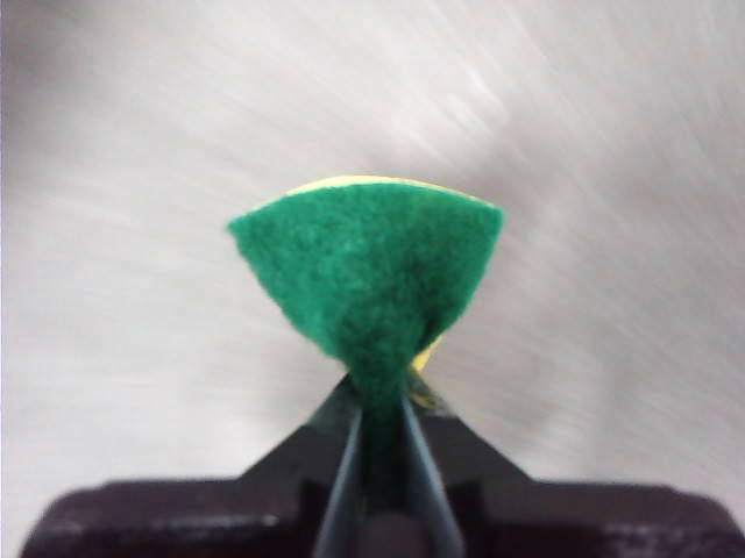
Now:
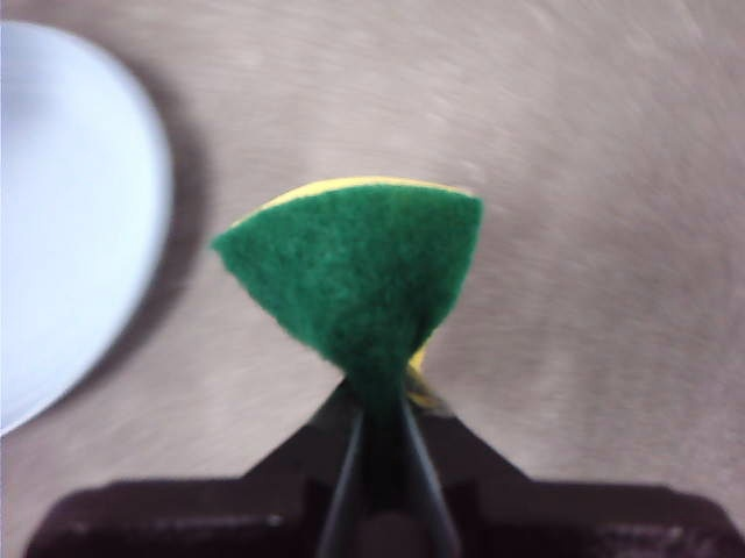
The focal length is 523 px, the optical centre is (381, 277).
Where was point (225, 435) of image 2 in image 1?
[160, 415]
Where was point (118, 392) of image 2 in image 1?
[30, 348]
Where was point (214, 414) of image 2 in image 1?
[148, 388]
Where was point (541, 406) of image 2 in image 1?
[561, 420]
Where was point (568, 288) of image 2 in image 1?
[617, 273]
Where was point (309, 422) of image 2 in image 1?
on the gripper
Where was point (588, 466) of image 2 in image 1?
hidden
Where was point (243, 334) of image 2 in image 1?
[191, 290]
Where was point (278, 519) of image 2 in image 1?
on the gripper
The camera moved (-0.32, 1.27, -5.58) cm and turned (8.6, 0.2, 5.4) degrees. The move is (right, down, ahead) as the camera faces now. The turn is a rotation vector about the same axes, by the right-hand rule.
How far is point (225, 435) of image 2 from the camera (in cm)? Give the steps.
Same point in image 1: (160, 415)
Lens distortion: small
With the camera's turn undone = (160, 415) rotated by (-8.6, -0.2, -5.4) degrees = (164, 525)
Parallax in y = 525 - 435 = 90 px
Pixels from centre = 525 - 277 = 248 px
Depth = (focal length * move down - pixels from centre * move ahead) / parallax = (523 * 1.27 - 248 * (-5.58)) / 90 = (664.21 - (-1383.84)) / 90 = 2048.05 / 90 = 22.8 cm
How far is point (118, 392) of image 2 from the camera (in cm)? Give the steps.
Same point in image 1: (30, 348)
Lens distortion: small
With the camera's turn undone = (30, 348) rotated by (-8.6, -0.2, -5.4) degrees = (26, 465)
Parallax in x = 26 - 118 = -92 px
Pixels from centre = 26 - 381 = -355 px
Depth = (focal length * move right - pixels from centre * move ahead) / parallax = (523 * (-0.32) - (-355) * (-5.58)) / (-92) = (-167.36 - 1980.9) / (-92) = -2148.26 / (-92) = 23.4 cm
